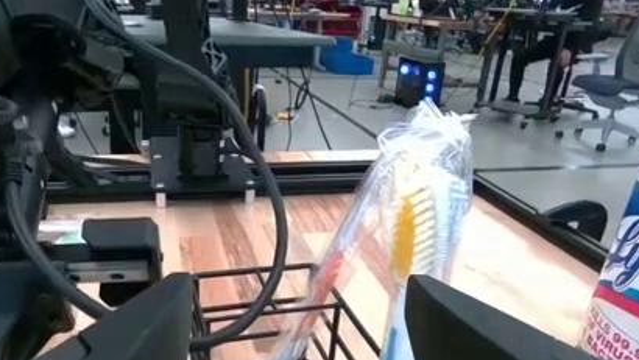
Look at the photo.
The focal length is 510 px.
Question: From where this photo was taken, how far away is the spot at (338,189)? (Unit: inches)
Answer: roughly 26.3 inches

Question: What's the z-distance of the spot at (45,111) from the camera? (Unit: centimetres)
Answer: roughly 26.5 centimetres

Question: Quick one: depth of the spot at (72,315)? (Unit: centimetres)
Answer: roughly 22.2 centimetres

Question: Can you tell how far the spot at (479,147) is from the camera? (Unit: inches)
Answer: roughly 163.4 inches

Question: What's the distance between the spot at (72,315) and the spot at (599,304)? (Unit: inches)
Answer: roughly 10.9 inches

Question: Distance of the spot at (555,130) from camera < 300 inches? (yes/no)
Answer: yes

